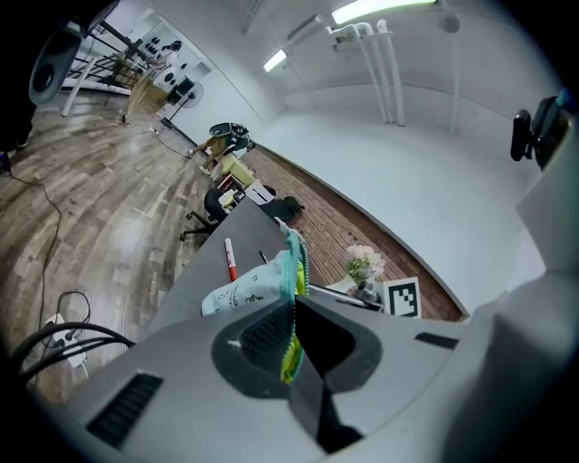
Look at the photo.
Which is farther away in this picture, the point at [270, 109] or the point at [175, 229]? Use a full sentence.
Seen from the camera, of the point at [270, 109] and the point at [175, 229] the further one is the point at [270, 109].
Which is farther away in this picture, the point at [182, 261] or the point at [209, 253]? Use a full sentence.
Seen from the camera, of the point at [182, 261] and the point at [209, 253] the further one is the point at [182, 261].
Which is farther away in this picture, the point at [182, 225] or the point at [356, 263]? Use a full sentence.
Seen from the camera, of the point at [182, 225] and the point at [356, 263] the further one is the point at [182, 225].
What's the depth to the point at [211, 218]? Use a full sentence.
The point at [211, 218] is at a depth of 130.8 cm.
